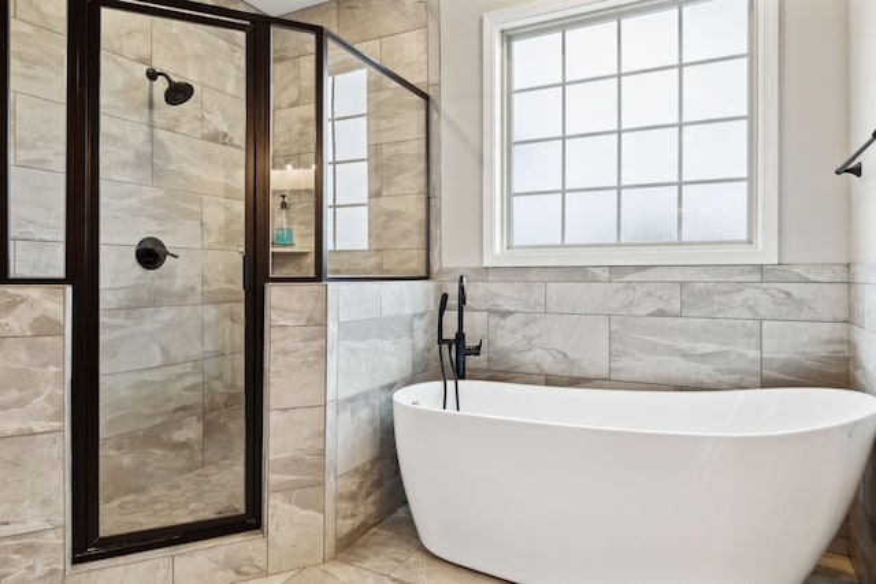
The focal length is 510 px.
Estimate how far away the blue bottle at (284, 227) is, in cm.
191.0
